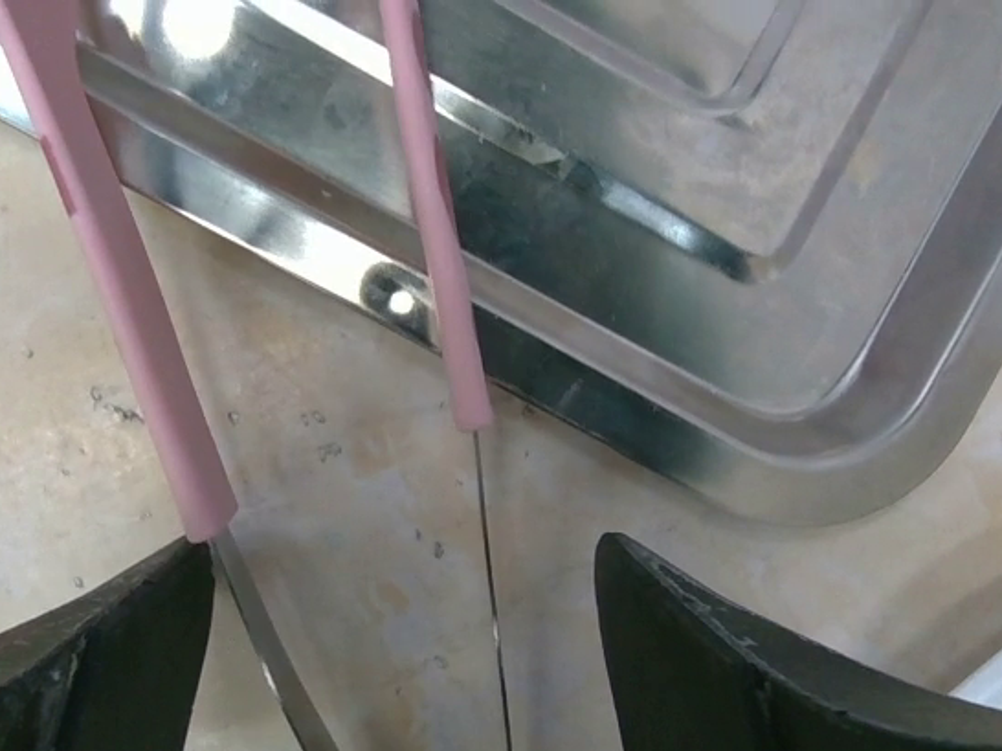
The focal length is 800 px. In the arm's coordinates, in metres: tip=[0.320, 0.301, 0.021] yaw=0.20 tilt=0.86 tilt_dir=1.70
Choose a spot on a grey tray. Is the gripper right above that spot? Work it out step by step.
Grey tray: pixel (777, 182)
Going straight down, the gripper lands at: (401, 551)
Gap right in the image ≈ 0.072 m
Gap up in the image ≈ 0.072 m
Image right, in the arm's axes = (cos(yaw), sin(yaw)) = (cos(0.20), sin(0.20)) = (0.980, 0.199)
Image up, in the arm's axes = (-sin(yaw), cos(yaw)) = (-0.199, 0.980)
Move = gap right × image right + gap up × image up = 0.072 × (0.980, 0.199) + 0.072 × (-0.199, 0.980) = (0.056, 0.085) m
Goal = tip + move = (0.320, 0.301) + (0.056, 0.085) = (0.376, 0.386) m
Distance to move = √(0.056² + 0.085²) = 0.102 m
Lined up (within 0.02 m)? 0.102 ≥ 0.02, so no
